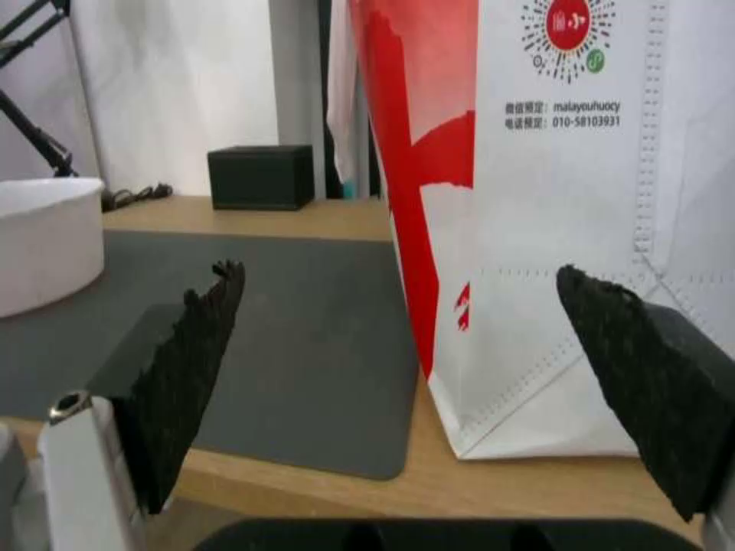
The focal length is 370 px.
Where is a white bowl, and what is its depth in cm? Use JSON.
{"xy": [52, 247], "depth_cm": 43.1}
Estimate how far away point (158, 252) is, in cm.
62.4
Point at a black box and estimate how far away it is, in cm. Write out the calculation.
Position in the image: (272, 177)
Edges: (210, 177), (313, 177)
Apparent size = 313 − 210 = 103 px
Physical size ≈ 22.4 cm
Depth = focal length × physical size / apparent size = 370 × 22.4 / 103 = 80.5 cm
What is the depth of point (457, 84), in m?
0.216
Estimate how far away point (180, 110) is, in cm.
93.1
